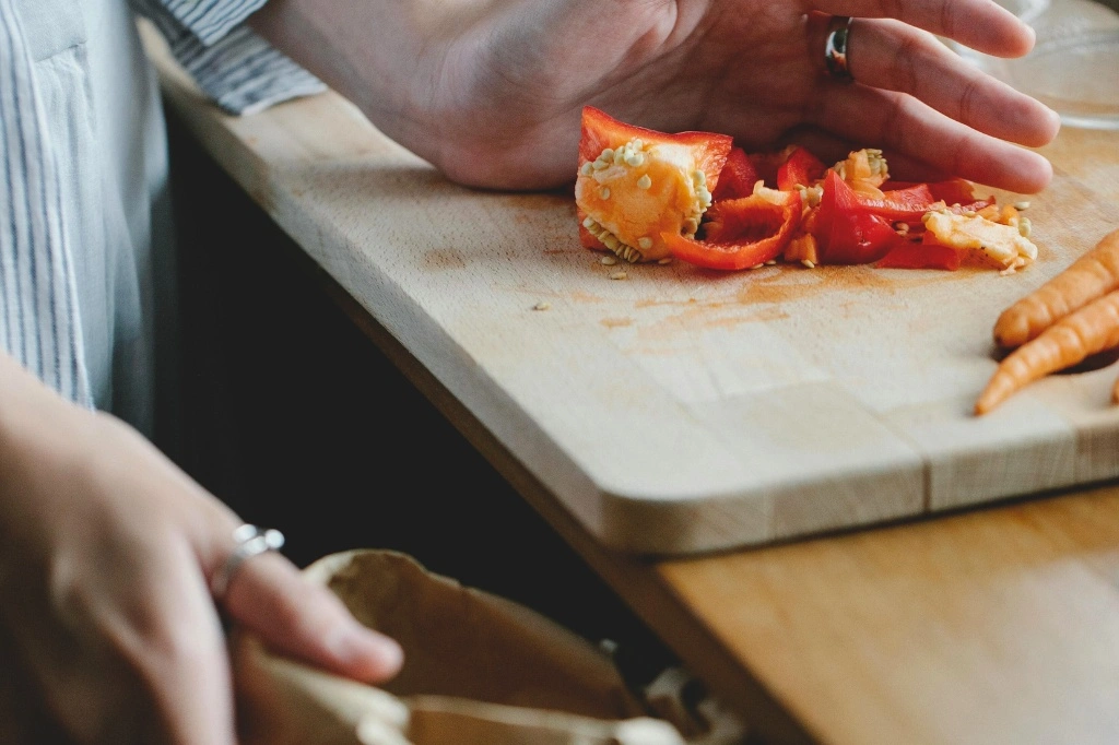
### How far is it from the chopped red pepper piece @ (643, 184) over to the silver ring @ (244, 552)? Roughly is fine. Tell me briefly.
distance from the chopped red pepper piece @ (643, 184) to the silver ring @ (244, 552) is roughly 19 cm

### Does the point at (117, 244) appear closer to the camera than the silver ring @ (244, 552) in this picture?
No

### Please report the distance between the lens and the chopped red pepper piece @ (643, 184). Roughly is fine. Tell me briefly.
From the lens, the chopped red pepper piece @ (643, 184) is about 52 cm away.

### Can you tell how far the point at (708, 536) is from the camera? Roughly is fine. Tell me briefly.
Along the camera's viewing axis, the point at (708, 536) is 42 cm out.

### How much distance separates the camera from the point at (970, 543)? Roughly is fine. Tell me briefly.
Relative to the camera, the point at (970, 543) sits at a depth of 43 cm.

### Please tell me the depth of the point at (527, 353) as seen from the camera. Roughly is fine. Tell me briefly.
From the lens, the point at (527, 353) is about 47 cm away.

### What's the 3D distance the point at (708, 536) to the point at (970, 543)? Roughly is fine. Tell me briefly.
The distance separating the point at (708, 536) and the point at (970, 543) is roughly 6 cm.

